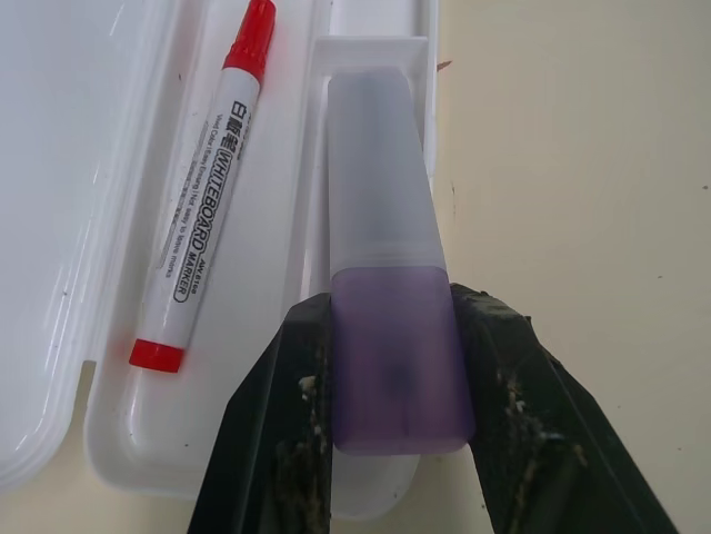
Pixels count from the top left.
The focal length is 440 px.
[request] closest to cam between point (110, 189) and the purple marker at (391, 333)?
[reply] purple marker at (391, 333)
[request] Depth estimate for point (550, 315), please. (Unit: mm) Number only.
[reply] 129
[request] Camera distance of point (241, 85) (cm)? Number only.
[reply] 14.4
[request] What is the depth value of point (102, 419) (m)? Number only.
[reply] 0.123
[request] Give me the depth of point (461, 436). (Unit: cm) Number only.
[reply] 7.6
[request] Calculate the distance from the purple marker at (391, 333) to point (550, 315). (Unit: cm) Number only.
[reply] 6.8
